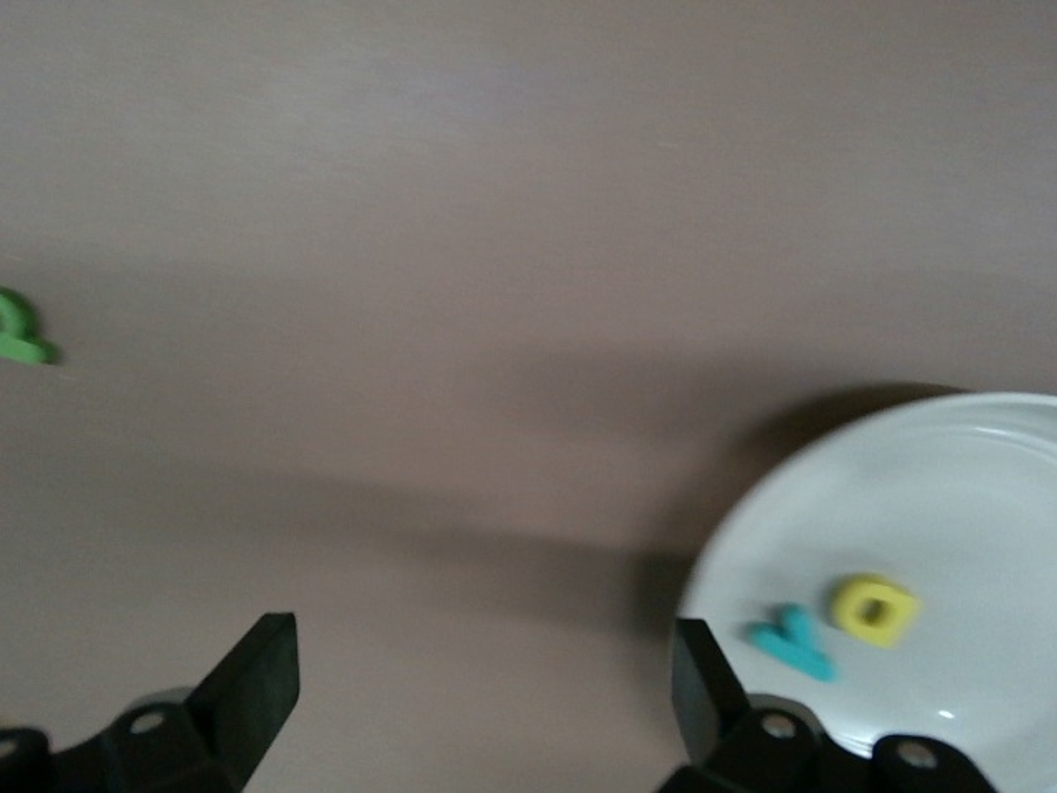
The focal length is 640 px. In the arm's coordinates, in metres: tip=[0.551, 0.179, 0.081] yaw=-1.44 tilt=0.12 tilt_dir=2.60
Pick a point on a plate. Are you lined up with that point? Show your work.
Plate: pixel (930, 496)
Where the gripper would land: (519, 505)
Offset right in the picture ≈ 0.150 m
Offset up in the picture ≈ 0.008 m
Picture right, in the arm's axes = (cos(yaw), sin(yaw)) = (cos(-1.44), sin(-1.44)) = (0.130, -0.991)
Picture up, in the arm's axes = (-sin(yaw), cos(yaw)) = (0.991, 0.130)
Move = offset right * picture right + offset up * picture up = 0.150 * (0.130, -0.991) + 0.008 * (0.991, 0.130) = (0.027, -0.148) m
New position = tip + move = (0.551, 0.179) + (0.027, -0.148) = (0.578, 0.031) m
Distance to move = sqrt(0.027^2 + (-0.148)^2) = 0.150 m
Lined up (within 0.02 m)? 0.150 >= 0.02, so no
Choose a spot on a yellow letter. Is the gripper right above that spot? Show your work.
Yellow letter: pixel (871, 607)
Where the gripper would land: (519, 505)
Offset right in the picture ≈ 0.134 m
Offset up in the picture ≈ -0.037 m
Picture right, in the arm's axes = (cos(yaw), sin(yaw)) = (cos(-1.44), sin(-1.44)) = (0.130, -0.991)
Picture up, in the arm's axes = (-sin(yaw), cos(yaw)) = (0.991, 0.130)
Move = offset right * picture right + offset up * picture up = 0.134 * (0.130, -0.991) + (-0.037) * (0.991, 0.130) = (-0.019, -0.138) m
New position = tip + move = (0.551, 0.179) + (-0.019, -0.138) = (0.532, 0.041) m
Distance to move = sqrt((-0.019)^2 + (-0.138)^2) = 0.139 m
Lined up (within 0.02 m)? 0.139 >= 0.02, so no
